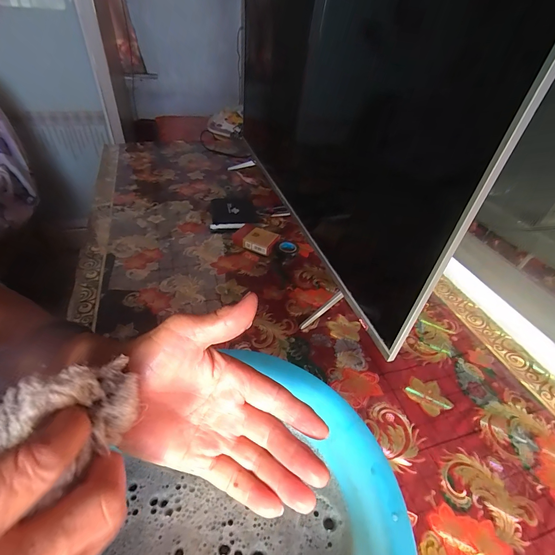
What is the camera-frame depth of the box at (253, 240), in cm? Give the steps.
Opposite edges: (234, 232), (273, 247)
Real size parallel to the image plane ≈ 9.0 cm
Size in the image = √((273 - 234)² + (247 - 232)²) = 42 px
Focal length ≈ 310 px
Depth = focal length · real size / size in the image = 310 · 9.0 / 42 = 66.4 cm
